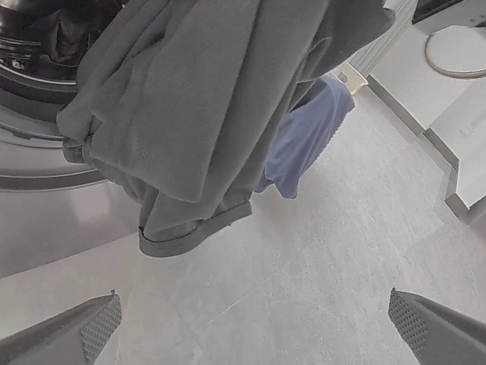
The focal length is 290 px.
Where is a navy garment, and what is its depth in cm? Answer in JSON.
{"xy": [310, 125], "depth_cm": 64.4}
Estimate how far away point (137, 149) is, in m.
0.134
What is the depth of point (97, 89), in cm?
15.2
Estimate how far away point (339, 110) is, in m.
0.656
